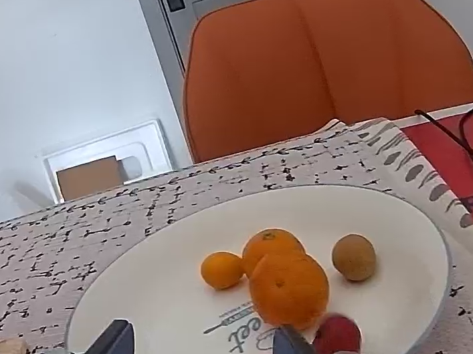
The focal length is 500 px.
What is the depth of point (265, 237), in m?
0.289
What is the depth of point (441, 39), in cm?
68.9
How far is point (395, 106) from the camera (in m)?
0.756
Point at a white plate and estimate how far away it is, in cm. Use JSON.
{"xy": [195, 331], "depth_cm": 28.4}
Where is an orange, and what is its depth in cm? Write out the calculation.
Location: (288, 283)
Endpoints: (250, 291), (328, 291)
Size in pixels = 328 - 250 = 78 px
Actual size ≈ 4.0 cm
Distance from the camera = focal length × actual size / size in pixels = 500 × 4.0 / 78 = 25.6 cm
